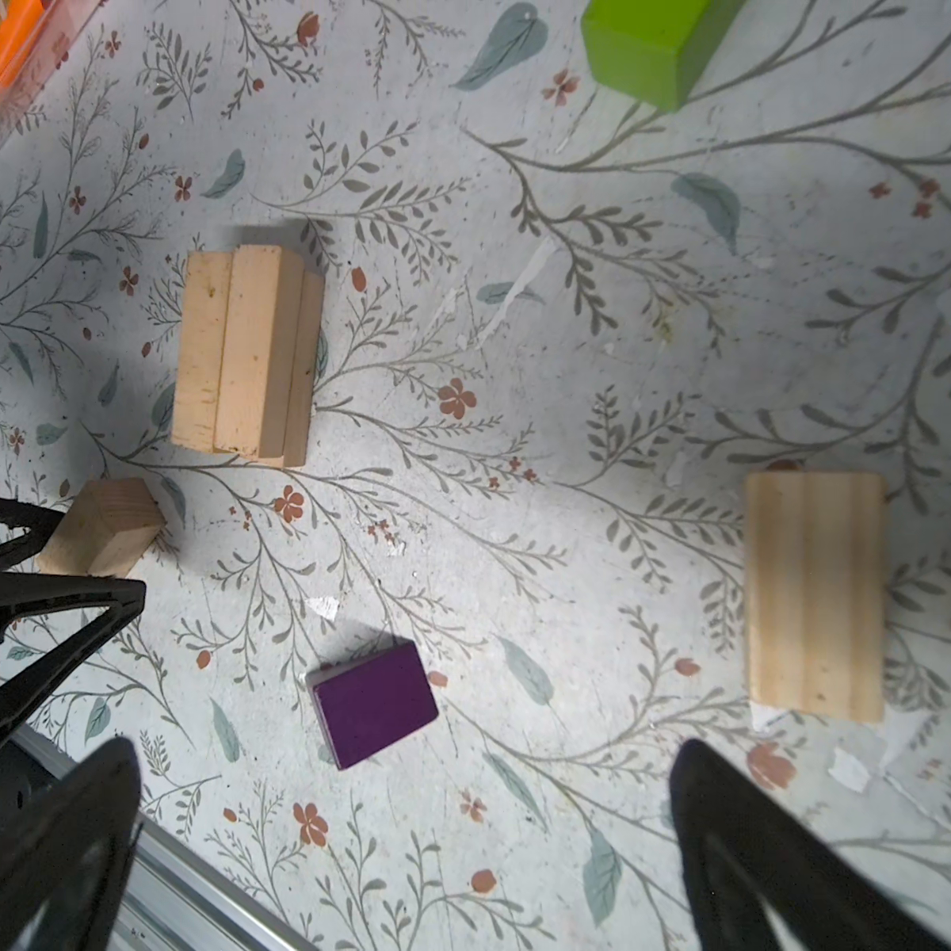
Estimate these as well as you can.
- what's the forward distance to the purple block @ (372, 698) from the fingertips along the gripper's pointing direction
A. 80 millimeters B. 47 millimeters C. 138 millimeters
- A
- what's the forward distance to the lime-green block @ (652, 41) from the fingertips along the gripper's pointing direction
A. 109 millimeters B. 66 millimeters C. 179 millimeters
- A
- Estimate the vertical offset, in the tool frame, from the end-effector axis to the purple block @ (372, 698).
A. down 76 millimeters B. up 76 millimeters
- A
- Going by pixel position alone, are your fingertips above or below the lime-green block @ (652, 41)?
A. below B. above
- A
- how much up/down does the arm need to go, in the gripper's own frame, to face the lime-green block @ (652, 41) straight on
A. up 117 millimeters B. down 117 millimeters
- A
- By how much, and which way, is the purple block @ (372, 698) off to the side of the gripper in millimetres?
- left 11 millimeters
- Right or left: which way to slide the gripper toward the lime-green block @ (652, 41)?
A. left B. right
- B
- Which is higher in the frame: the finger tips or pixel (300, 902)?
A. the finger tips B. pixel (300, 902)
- A
